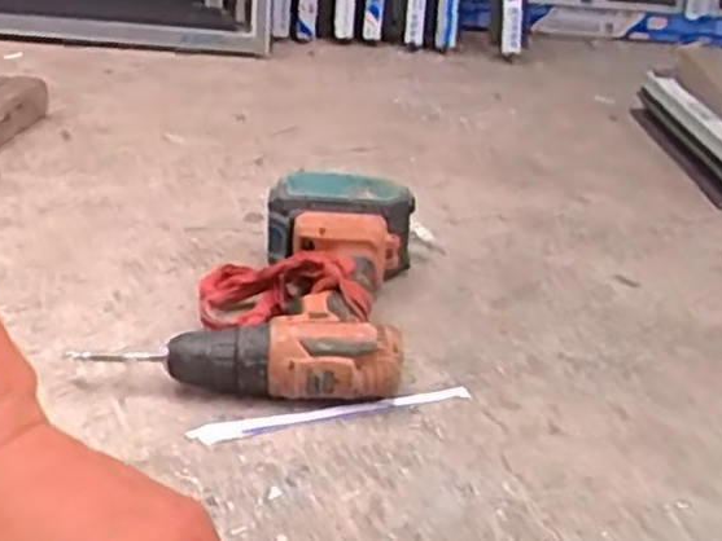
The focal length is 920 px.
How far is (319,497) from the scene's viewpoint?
532 millimetres

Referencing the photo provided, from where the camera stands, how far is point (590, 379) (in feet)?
2.14

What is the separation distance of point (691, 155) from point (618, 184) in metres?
0.09

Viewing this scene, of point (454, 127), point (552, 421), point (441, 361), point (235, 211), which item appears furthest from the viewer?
point (454, 127)

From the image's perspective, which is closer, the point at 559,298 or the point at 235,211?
the point at 559,298

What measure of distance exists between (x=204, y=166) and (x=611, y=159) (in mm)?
507

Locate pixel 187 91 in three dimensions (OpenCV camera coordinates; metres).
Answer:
(-0.259, -0.268, 1.385)

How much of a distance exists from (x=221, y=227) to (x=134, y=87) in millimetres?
519

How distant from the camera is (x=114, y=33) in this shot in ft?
5.44

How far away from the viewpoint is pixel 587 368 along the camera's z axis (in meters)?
0.67

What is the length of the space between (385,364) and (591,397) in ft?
0.49

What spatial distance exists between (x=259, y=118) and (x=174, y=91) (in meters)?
0.19

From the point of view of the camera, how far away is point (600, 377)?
0.65 m

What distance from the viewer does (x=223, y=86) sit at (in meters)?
1.45

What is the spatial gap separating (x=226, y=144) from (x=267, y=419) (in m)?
0.60

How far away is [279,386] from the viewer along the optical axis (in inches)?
23.68

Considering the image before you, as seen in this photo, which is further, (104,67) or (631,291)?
(104,67)

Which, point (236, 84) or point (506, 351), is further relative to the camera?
point (236, 84)

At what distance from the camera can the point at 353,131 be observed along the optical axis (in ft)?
3.96

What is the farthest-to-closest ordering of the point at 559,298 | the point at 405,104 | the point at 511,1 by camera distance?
the point at 511,1 > the point at 405,104 > the point at 559,298

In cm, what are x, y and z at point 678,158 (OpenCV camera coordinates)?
(38.3, -13.5, 110.6)

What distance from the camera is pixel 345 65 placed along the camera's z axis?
1.63m

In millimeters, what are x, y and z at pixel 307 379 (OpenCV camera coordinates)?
(-34, 71, 598)
